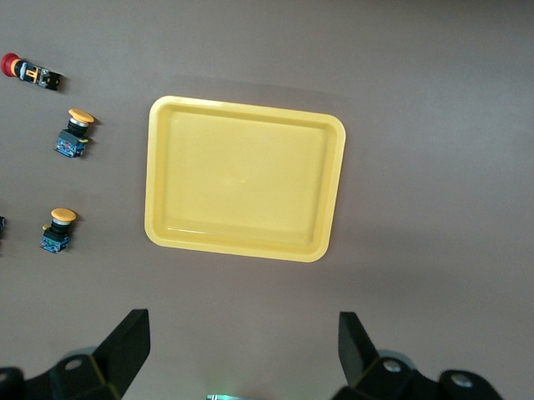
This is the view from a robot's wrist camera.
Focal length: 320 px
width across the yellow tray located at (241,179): 13.3 inches
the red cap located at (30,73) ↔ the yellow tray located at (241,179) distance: 15.2 inches
